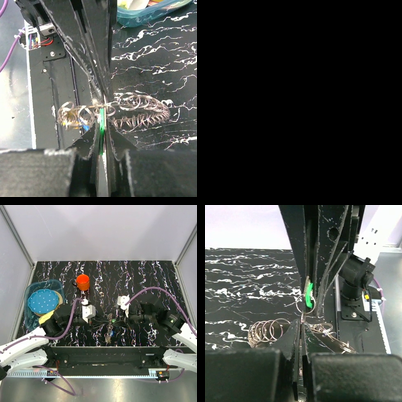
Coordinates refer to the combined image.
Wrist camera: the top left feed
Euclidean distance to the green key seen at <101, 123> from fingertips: 0.036 m
